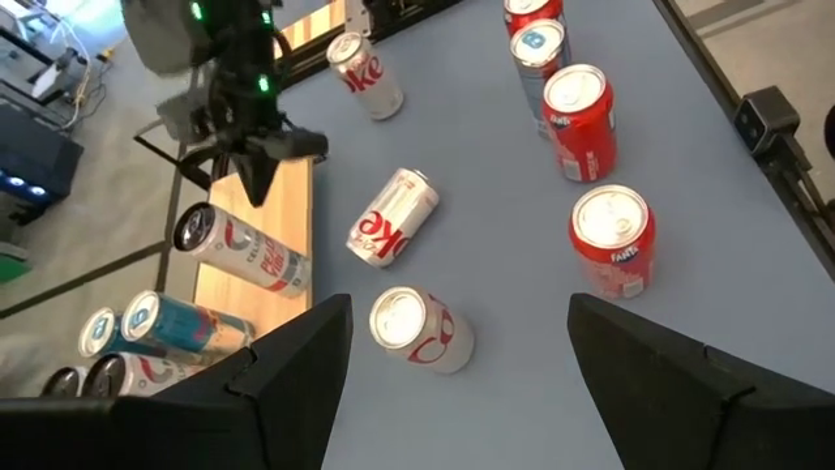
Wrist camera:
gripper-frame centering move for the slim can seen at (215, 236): left by 8.5 inches and down by 3.4 inches
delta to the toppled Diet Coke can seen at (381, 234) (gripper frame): left by 2.3 inches, down by 4.2 inches and forward by 14.3 inches
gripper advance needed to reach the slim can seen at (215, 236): 11.7 inches
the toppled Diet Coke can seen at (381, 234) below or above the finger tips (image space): above
